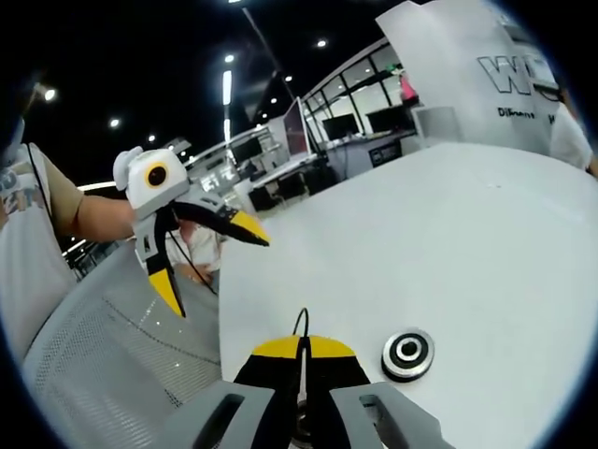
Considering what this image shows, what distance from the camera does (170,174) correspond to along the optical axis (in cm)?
17.7

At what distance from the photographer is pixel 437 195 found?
332 millimetres

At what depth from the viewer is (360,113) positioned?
10.302 feet

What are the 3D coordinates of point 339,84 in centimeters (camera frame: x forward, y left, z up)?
(301.8, -76.4, 304.1)

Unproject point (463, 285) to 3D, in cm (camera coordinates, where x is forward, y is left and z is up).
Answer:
(15.0, -17.0, -5.0)

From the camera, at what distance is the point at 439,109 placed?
41.39 inches

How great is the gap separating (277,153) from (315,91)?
68.58 inches

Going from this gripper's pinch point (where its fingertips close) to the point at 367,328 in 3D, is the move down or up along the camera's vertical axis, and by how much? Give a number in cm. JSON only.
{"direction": "down", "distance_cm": 2.4}

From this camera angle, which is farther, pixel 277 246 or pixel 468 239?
pixel 277 246

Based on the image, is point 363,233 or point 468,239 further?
point 363,233

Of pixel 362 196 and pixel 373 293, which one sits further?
pixel 362 196

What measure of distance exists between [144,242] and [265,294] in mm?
178

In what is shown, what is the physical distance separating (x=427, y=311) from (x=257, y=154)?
3.730m

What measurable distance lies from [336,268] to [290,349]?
0.634 feet

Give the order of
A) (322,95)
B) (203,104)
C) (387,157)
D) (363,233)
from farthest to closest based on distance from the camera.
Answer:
(322,95) → (203,104) → (387,157) → (363,233)

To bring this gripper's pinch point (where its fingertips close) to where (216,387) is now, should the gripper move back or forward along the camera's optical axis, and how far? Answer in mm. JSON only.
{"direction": "back", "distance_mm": 78}

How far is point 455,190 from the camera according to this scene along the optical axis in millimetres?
323

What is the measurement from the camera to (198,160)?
3839 mm

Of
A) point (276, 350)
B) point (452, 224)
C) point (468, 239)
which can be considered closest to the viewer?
point (276, 350)

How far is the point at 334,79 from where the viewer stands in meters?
2.997

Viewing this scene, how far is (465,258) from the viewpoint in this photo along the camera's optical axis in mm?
177

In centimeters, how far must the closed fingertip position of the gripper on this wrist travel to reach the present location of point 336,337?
6.5

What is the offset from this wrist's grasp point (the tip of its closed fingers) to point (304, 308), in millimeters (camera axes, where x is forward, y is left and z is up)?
(97, 1, -21)

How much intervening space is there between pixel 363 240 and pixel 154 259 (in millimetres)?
283

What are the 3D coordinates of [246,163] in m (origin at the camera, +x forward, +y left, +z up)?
(3.400, 1.022, 1.383)

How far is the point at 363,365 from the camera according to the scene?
0.135 metres

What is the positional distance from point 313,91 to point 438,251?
468.6cm
